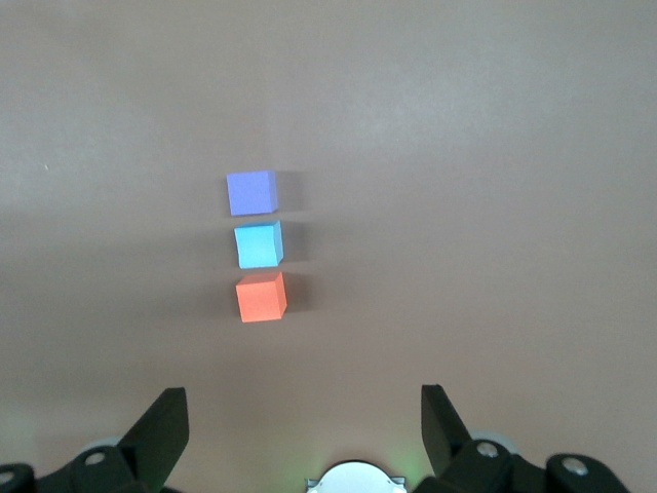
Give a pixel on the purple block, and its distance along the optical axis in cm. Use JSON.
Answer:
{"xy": [250, 192], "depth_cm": 57.3}

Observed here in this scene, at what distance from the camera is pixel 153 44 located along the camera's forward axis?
0.587 m

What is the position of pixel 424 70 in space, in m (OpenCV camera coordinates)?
(0.136, -0.258, 0.574)

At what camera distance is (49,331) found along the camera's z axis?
2.317 feet

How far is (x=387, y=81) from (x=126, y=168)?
429mm

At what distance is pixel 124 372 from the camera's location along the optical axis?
0.716 metres

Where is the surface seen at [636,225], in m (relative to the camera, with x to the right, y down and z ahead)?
(0.471, -0.035, 0.605)

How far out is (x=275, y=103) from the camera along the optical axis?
596 millimetres

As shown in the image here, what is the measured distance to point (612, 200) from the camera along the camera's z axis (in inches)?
23.60

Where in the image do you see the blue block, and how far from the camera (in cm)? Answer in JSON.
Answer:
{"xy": [257, 244], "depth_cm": 59.4}

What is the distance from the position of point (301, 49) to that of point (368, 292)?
38.5 centimetres

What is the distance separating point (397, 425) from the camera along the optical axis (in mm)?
709

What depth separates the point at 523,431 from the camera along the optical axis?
698 millimetres

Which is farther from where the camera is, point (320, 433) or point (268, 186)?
point (320, 433)

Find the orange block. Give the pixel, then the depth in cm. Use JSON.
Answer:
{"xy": [261, 296], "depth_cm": 60.8}

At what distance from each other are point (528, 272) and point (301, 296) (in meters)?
0.369

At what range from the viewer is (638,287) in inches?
24.69

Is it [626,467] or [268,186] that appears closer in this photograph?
[268,186]

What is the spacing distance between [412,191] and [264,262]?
9.89 inches

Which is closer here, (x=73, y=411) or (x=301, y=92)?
(x=301, y=92)
